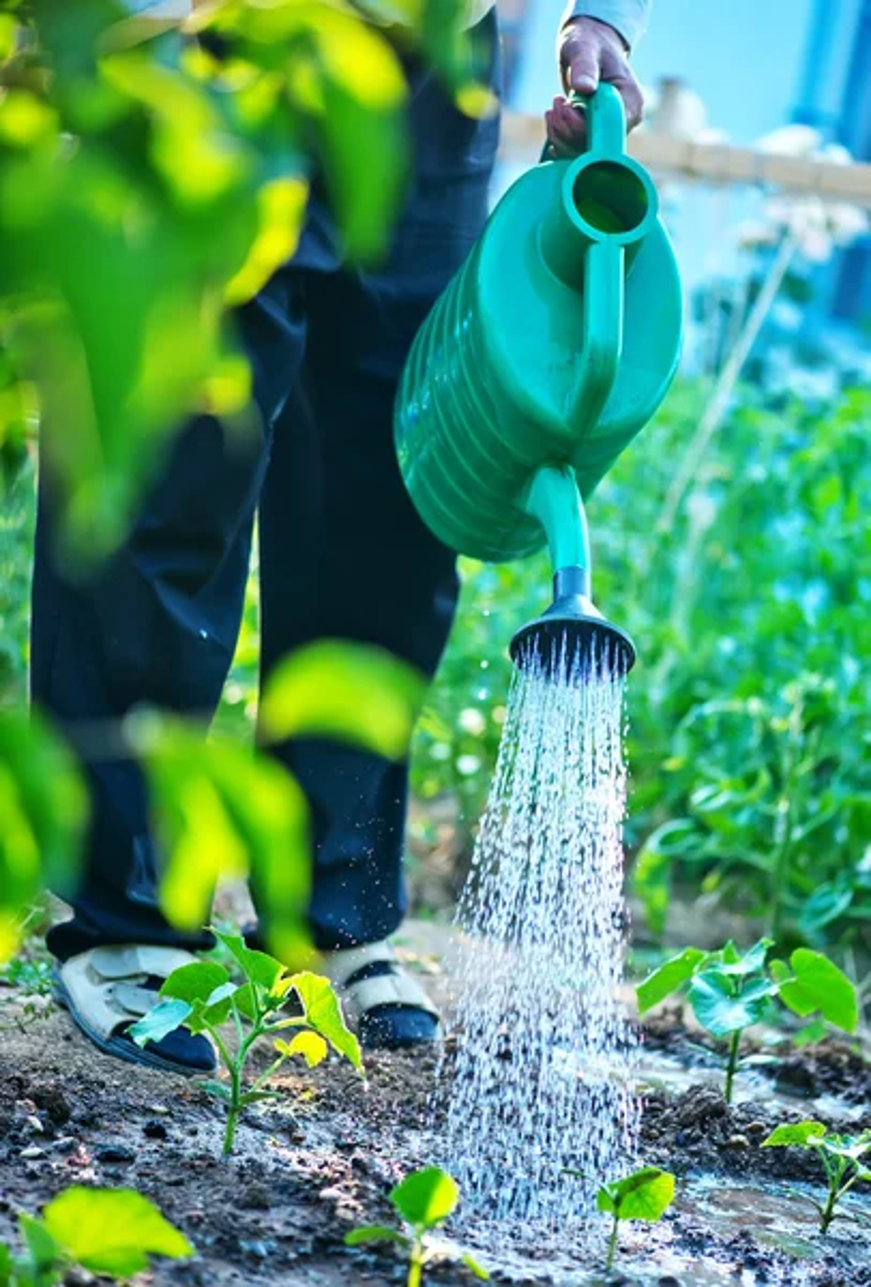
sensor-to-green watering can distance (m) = 2.1
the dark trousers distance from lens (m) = 2.5
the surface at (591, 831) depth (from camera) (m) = 2.2
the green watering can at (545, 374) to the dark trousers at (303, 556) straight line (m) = 0.5
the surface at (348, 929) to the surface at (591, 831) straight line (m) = 0.4
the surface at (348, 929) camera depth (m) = 2.5
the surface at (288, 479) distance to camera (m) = 2.5
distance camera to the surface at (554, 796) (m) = 2.1
